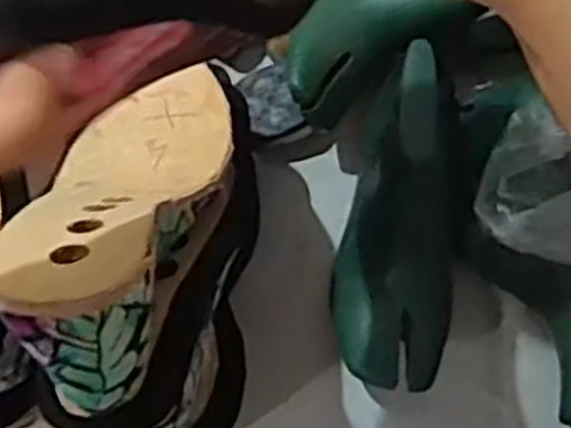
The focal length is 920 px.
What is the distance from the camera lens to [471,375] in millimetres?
599

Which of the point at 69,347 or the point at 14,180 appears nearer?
the point at 69,347

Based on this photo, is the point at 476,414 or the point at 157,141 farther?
the point at 476,414

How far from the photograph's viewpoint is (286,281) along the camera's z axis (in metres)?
0.619

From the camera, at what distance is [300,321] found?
61.1 cm

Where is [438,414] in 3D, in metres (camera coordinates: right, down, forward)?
(0.100, 0.132, 0.597)

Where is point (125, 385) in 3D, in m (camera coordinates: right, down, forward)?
(-0.066, 0.071, 0.383)

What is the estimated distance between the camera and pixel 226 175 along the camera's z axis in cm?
49.2

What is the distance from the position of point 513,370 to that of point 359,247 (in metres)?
0.132

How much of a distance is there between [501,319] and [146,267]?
1.112ft

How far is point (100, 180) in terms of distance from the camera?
47.2cm

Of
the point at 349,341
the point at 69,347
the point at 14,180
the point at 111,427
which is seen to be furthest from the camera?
the point at 349,341

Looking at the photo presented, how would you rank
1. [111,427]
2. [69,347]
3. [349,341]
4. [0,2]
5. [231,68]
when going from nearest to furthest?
[0,2] < [69,347] < [111,427] < [349,341] < [231,68]

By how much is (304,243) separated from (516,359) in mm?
161

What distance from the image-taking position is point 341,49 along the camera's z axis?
1.958 feet

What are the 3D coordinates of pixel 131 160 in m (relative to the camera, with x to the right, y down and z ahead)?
(-0.081, -0.028, 0.485)

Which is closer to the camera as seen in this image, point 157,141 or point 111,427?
point 111,427

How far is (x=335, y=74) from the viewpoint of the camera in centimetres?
60.1

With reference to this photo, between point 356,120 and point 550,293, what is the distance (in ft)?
0.594

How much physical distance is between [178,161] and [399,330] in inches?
7.27

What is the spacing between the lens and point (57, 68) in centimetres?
23.9

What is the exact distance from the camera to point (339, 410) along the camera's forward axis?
59.6 centimetres

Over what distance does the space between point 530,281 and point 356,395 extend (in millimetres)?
135
